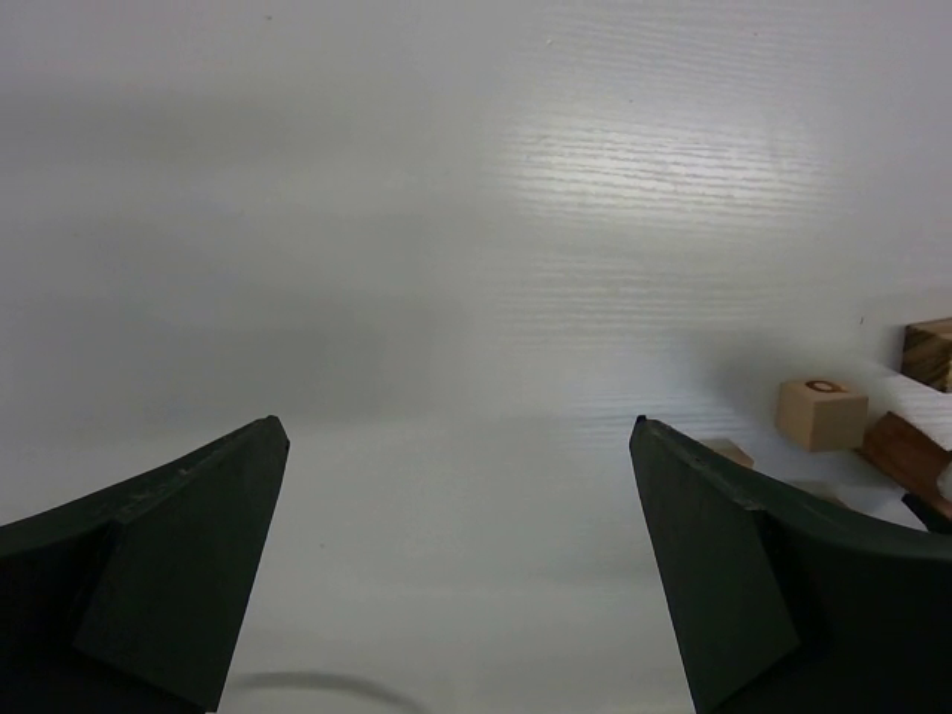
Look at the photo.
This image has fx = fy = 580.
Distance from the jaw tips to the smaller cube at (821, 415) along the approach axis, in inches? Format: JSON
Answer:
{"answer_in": 3.2}
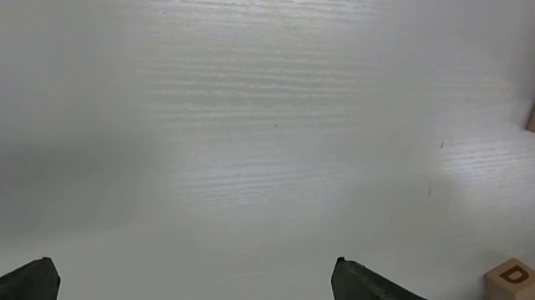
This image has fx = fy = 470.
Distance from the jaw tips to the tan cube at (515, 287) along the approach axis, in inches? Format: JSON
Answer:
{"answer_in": 4.1}
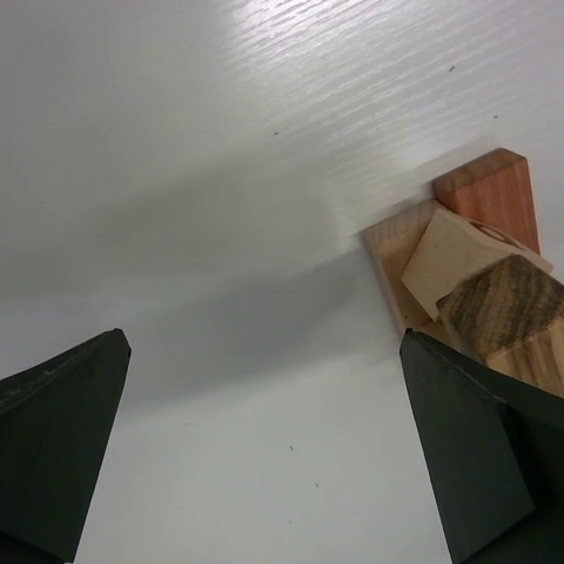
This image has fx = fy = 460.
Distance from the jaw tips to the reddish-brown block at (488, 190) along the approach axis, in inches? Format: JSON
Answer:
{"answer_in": 1.8}
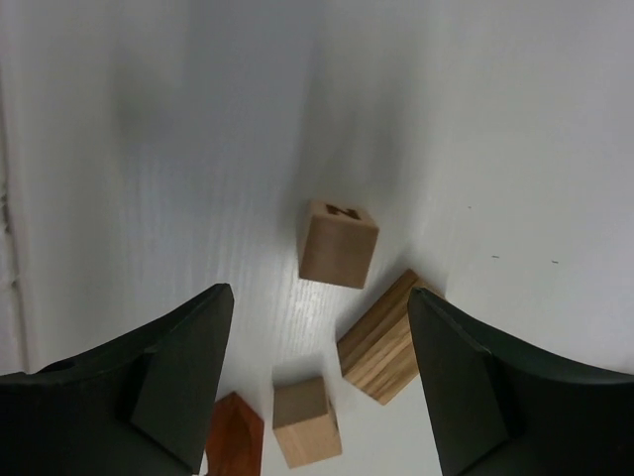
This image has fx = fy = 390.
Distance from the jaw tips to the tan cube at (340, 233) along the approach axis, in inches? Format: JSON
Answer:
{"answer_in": 1.1}
